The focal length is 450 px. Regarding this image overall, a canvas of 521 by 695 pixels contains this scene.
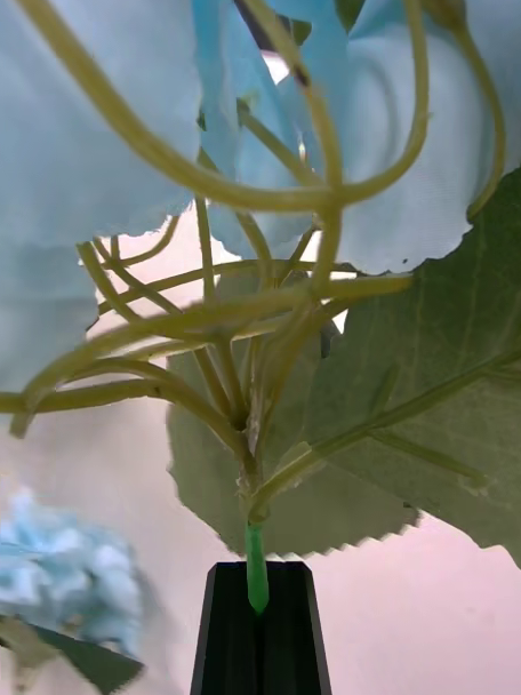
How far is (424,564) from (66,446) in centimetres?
28.6

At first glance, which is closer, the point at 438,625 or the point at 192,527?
the point at 438,625

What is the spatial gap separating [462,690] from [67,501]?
293 mm

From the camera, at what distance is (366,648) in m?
0.239

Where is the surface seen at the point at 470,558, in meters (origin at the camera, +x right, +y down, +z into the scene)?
(0.108, 0.109, 0.230)

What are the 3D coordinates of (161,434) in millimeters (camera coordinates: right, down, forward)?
(-74, 65, 334)

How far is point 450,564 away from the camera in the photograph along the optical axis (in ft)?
0.765

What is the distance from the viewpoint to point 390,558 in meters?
0.246

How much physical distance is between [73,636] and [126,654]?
0.034 m

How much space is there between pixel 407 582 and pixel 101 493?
0.229 metres

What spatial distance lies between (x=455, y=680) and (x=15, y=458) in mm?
369

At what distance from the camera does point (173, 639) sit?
28.7 cm

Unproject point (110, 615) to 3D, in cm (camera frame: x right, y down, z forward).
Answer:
(-9.3, 16.6, 27.1)

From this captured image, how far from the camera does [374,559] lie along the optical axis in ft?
0.817

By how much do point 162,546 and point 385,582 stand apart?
0.151 m

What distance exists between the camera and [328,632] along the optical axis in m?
0.249

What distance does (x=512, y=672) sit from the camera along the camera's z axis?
8.30 inches

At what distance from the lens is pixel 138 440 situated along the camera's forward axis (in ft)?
1.122

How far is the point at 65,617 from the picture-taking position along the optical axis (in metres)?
0.252

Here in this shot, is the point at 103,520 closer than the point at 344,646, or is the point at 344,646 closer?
the point at 344,646
